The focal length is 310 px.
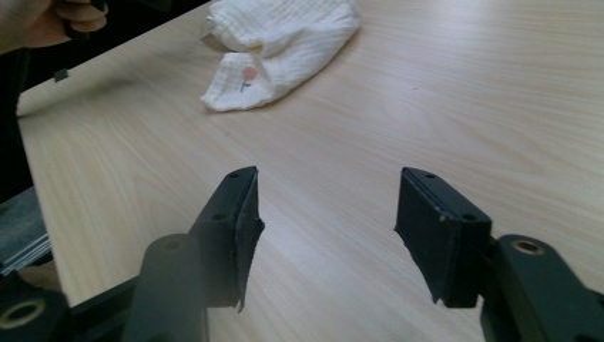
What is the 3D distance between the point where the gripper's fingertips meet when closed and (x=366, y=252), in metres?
0.067

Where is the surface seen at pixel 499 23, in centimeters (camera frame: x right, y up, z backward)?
(19.0, 14.2, -29.5)

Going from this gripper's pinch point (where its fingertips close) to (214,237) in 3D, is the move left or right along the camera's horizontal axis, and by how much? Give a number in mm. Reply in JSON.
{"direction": "left", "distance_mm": 29}

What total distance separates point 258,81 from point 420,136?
173mm

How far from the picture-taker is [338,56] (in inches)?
12.66

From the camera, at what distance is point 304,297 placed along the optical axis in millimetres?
154

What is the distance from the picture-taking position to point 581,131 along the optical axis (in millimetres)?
187

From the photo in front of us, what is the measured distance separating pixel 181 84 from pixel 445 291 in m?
0.359

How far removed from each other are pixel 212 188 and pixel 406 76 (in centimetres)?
18.8

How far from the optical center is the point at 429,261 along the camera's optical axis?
0.082 metres

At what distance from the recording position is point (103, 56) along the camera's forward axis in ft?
1.687

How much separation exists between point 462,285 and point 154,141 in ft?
0.918

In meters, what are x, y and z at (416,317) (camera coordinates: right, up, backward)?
(0.051, -0.065, -0.136)

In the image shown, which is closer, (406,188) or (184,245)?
(184,245)

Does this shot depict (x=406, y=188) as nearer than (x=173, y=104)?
Yes

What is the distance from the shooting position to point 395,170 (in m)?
0.198

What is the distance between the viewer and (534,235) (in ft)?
0.490

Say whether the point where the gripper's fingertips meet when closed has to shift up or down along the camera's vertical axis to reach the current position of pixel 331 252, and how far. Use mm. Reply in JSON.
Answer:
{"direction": "down", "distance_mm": 38}

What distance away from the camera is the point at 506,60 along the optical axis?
25.3cm

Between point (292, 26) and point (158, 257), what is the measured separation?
0.305m

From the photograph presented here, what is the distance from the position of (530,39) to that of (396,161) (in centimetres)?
18.5

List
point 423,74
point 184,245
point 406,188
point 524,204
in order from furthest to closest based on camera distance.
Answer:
point 423,74 > point 524,204 > point 406,188 > point 184,245

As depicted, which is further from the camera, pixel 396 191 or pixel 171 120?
pixel 171 120

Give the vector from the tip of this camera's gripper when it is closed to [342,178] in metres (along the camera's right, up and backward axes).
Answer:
(0.018, 0.001, -0.090)

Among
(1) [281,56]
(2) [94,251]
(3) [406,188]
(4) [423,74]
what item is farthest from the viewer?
(1) [281,56]

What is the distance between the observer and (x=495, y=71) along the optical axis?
0.806 ft

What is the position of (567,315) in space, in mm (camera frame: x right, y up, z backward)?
(42, -23, -49)
